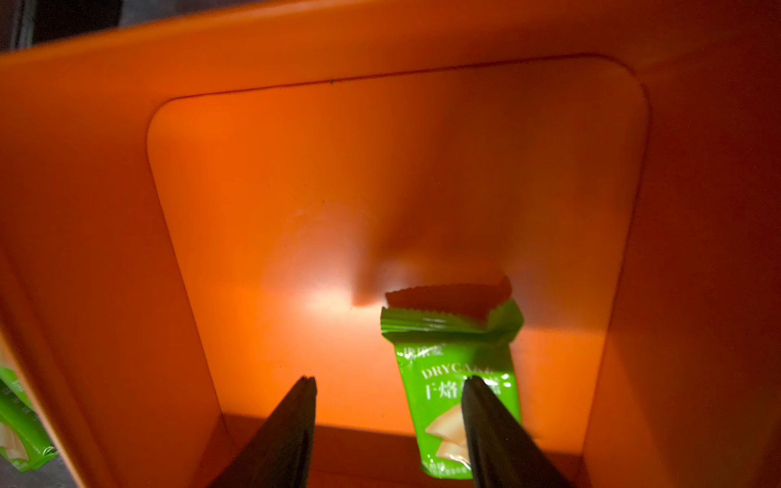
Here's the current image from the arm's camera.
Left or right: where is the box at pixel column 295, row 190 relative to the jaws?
left
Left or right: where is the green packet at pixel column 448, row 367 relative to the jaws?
right
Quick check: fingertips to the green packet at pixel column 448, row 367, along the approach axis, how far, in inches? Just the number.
0.5
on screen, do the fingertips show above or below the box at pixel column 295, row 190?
below
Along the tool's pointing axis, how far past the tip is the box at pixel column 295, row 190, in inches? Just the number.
1.7
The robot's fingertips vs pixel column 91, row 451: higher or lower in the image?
higher
